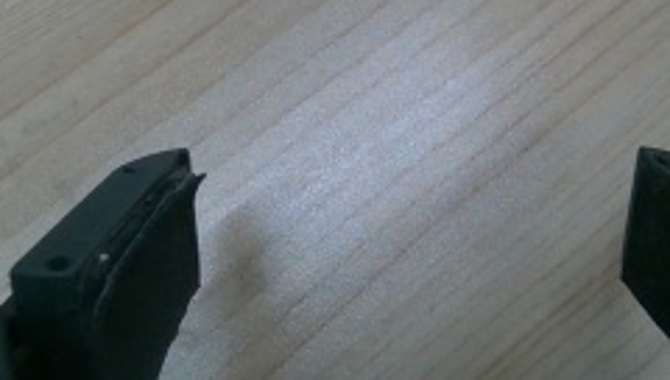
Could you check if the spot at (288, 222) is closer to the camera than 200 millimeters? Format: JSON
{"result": true}
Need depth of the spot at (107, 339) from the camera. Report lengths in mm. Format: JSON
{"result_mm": 68}
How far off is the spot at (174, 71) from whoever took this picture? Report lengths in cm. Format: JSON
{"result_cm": 12.9}
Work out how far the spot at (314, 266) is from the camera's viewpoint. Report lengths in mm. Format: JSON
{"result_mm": 119}
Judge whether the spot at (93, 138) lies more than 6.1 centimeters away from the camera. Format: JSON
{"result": true}
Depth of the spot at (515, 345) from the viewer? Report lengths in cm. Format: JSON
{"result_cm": 11.4}
